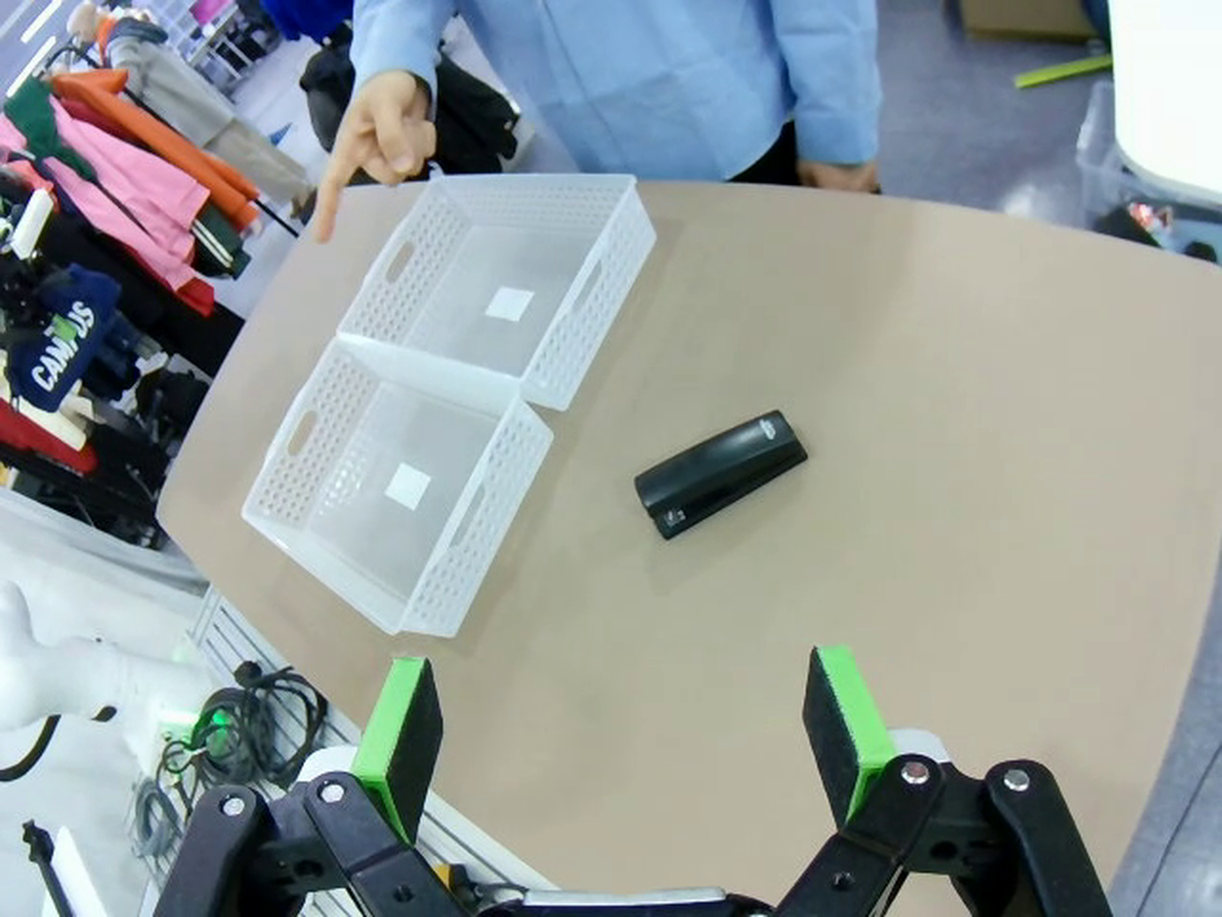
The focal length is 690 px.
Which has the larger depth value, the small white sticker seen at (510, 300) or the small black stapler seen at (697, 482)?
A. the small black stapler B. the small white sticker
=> B.
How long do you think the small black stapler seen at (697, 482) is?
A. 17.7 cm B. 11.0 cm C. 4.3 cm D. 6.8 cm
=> B.
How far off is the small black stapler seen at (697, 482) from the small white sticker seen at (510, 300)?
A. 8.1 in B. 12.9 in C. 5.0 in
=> B.
